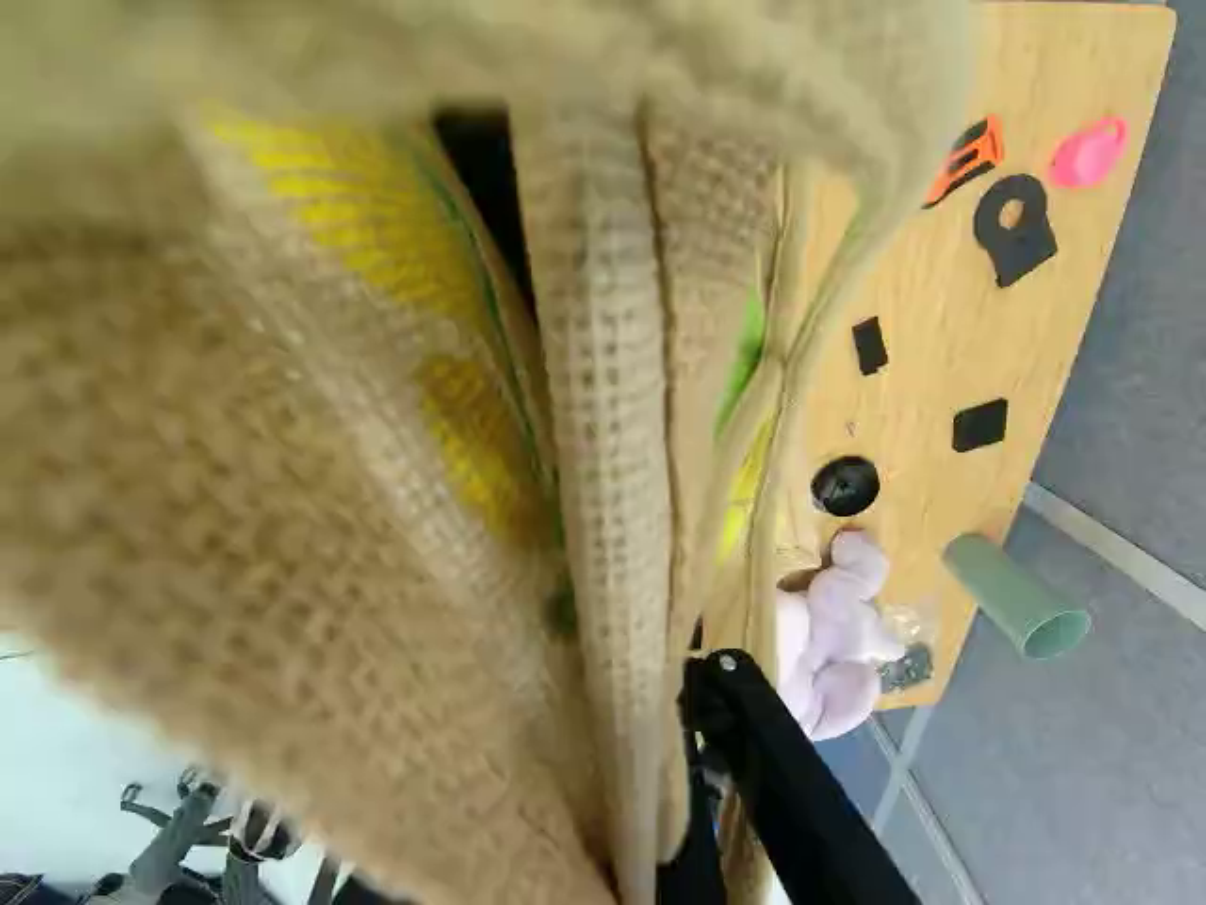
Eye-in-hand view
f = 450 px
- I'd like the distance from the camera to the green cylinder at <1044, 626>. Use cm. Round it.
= 59
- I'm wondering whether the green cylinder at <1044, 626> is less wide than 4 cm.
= No
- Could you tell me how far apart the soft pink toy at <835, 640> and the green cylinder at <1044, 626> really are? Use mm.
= 279
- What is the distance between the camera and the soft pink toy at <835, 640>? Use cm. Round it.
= 60
